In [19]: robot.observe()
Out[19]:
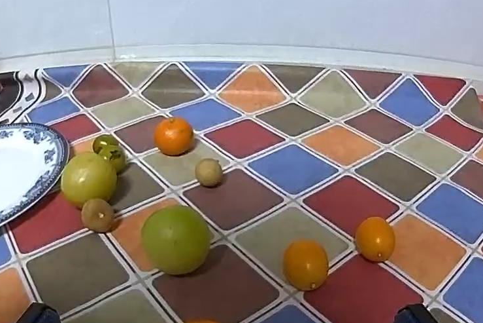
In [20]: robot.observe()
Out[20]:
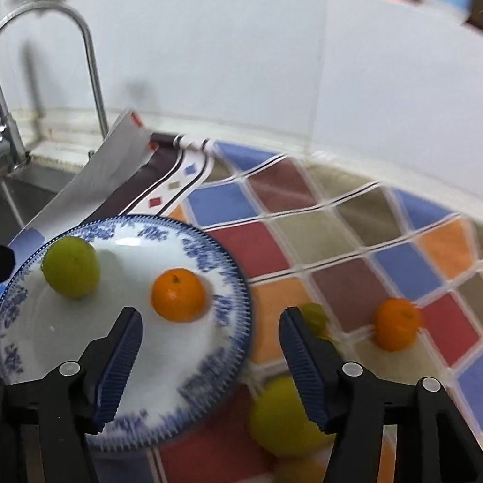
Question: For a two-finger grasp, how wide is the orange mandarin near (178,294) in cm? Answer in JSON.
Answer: {"result_cm": 4.1}

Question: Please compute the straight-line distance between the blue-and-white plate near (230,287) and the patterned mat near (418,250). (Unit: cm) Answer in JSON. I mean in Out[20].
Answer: {"result_cm": 22.1}

